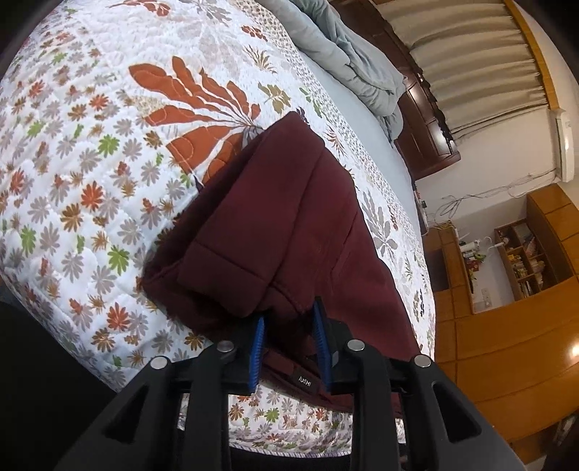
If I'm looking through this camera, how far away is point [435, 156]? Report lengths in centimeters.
Roughly 158.8cm.
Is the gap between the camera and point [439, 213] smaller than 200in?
Yep
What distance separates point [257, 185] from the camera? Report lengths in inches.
Close to 4.9in.
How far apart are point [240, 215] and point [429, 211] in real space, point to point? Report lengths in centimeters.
The distance is about 255.6cm.
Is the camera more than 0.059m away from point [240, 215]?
Yep
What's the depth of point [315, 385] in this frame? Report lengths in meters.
I'd estimate 0.153m.
